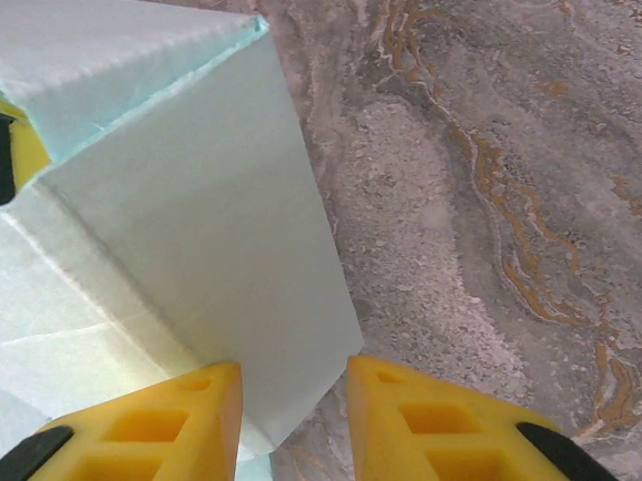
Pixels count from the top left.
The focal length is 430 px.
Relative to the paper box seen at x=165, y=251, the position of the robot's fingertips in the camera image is lower.
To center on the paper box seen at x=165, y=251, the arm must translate left.
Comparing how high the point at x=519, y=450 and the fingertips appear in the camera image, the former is lower.
